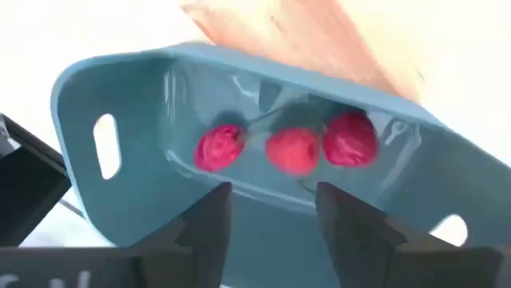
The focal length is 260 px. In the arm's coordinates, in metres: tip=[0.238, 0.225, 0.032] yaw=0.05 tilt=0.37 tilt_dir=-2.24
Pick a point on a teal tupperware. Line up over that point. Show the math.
Teal tupperware: at (264, 137)
Going straight down, the gripper lands at: (287, 152)
Error right in the picture ≈ -0.015 m
Error up in the picture ≈ -0.002 m
Picture right, in the arm's axes = (cos(yaw), sin(yaw)) = (cos(0.05), sin(0.05)) = (0.999, 0.050)
Picture up, in the arm's axes = (-sin(yaw), cos(yaw)) = (-0.050, 0.999)
Move = error right × picture right + error up × picture up = -0.015 × (0.999, 0.050) + (-0.002) × (-0.050, 0.999) = (-0.015, -0.003) m
Goal = tip + move = (0.238, 0.225) + (-0.015, -0.003) = (0.223, 0.222) m
Distance to move = √((-0.015)² + (-0.003)²) = 0.015 m
Lined up before the move (within 0.02 m)? 0.015 < 0.02, so yes
